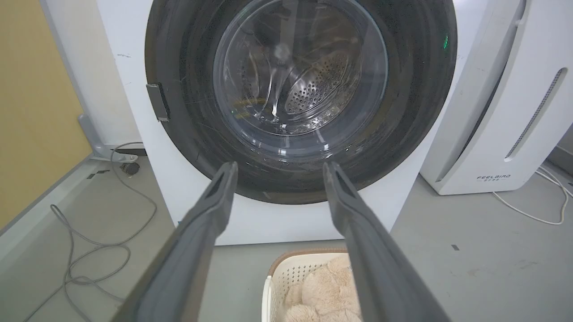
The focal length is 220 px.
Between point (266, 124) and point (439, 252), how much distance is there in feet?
2.170

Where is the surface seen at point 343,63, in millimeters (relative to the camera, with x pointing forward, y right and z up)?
(417, 115, 175)

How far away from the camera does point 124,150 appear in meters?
1.009

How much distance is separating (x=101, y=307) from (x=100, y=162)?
71.0cm

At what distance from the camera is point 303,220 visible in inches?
23.32

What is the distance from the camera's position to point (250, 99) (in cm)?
44.1

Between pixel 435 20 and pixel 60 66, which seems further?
pixel 60 66

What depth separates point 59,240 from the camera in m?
0.675

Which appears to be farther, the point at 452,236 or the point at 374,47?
the point at 452,236

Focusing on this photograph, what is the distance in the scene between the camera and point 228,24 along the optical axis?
340 mm

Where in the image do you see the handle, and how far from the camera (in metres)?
[158,102], 0.351 metres

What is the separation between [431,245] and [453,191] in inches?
11.22

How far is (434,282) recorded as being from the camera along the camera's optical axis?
575 mm

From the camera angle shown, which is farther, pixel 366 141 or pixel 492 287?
pixel 492 287

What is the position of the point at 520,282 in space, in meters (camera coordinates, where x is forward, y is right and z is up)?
(0.565, 0.672, -0.361)

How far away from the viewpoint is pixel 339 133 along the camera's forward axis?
47.8 cm

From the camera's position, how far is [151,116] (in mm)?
401

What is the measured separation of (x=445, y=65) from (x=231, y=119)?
0.379 m
